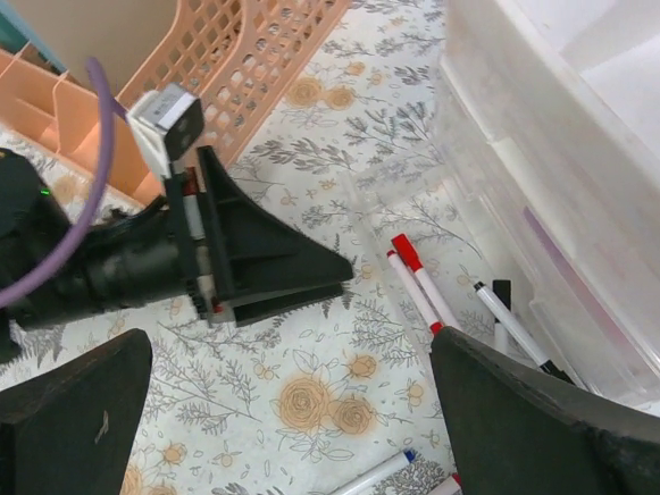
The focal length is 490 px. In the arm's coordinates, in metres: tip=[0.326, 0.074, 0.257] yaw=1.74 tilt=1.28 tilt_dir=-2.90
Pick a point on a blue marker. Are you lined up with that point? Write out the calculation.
Blue marker: pixel (348, 494)
Spot straight below the gripper: (380, 426)
Gap right in the image: about -0.026 m
Gap up in the image: about -0.047 m
Image right, in the arm's axes = (cos(yaw), sin(yaw)) = (cos(1.74), sin(1.74)) = (-0.168, 0.986)
Image up, in the arm's axes = (-sin(yaw), cos(yaw)) = (-0.986, -0.168)
Move = gap right * image right + gap up * image up = -0.026 * (-0.168, 0.986) + (-0.047) * (-0.986, -0.168) = (0.051, -0.018) m
Goal = tip + move = (0.326, 0.074) + (0.051, -0.018) = (0.377, 0.056) m
Length of the move = sqrt(0.051^2 + (-0.018)^2) = 0.054 m
Lined up (within 0.02 m)? 0.054 >= 0.02, so no
